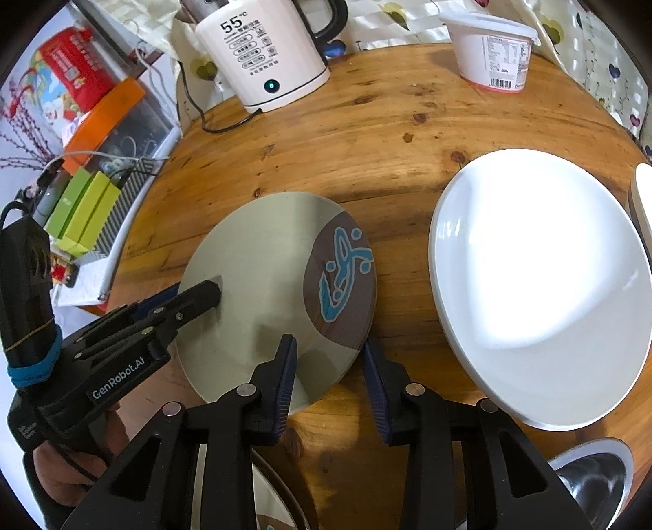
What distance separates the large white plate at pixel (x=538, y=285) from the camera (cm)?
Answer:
It's about 7.9 cm away.
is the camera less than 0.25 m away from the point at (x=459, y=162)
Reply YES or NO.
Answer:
YES
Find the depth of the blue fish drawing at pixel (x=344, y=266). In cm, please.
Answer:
The blue fish drawing at pixel (x=344, y=266) sits about 13.2 cm away.
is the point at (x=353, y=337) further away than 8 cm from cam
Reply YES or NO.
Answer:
YES
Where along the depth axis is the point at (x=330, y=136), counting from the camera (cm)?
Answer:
21.1 cm.
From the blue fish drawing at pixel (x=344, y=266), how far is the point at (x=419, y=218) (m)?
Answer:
Looks like 0.060 m.
